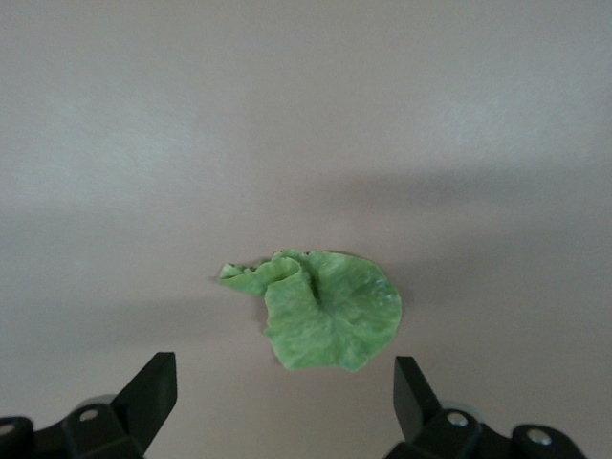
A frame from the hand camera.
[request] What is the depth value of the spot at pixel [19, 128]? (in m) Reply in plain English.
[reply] The depth of the spot at pixel [19, 128] is 0.277 m.
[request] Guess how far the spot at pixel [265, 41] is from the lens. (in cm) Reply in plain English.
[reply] From where the picture was taken, the spot at pixel [265, 41] is about 27.7 cm away.
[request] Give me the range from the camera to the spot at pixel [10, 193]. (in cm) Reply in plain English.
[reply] Seen from the camera, the spot at pixel [10, 193] lies at a depth of 28.5 cm.
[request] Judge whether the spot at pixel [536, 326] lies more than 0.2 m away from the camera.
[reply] yes
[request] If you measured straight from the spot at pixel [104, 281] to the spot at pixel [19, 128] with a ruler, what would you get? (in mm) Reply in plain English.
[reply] The actual distance between the spot at pixel [104, 281] and the spot at pixel [19, 128] is close to 131 mm.
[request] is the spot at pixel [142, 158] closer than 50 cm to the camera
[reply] yes
